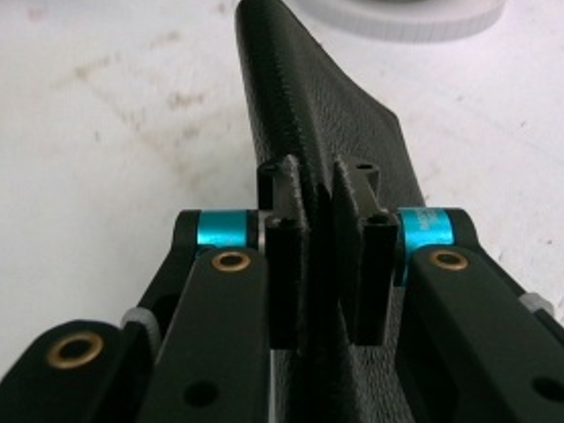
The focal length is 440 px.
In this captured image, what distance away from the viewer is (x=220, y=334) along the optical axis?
6.0 cm

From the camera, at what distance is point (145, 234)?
19.7 cm

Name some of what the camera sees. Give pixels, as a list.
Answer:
- black strip (306, 116)

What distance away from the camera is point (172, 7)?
0.335 metres

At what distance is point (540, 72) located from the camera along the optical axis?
0.933ft

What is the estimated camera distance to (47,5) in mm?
336

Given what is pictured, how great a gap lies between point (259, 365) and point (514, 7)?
38.2cm

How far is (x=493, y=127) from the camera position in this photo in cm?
24.8

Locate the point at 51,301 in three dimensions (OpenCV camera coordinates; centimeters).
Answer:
(-9.2, 3.6, 17.5)

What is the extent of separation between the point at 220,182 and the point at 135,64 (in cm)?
12.3

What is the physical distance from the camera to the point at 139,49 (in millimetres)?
295

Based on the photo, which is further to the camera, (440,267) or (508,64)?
(508,64)

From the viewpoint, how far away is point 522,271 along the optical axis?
0.613 feet

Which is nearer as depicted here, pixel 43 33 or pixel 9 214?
pixel 9 214

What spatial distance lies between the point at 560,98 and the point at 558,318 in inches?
6.14

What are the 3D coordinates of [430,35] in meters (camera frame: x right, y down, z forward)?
(0.101, -0.120, 0.303)

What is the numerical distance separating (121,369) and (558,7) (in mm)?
409

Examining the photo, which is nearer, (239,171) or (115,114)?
(239,171)
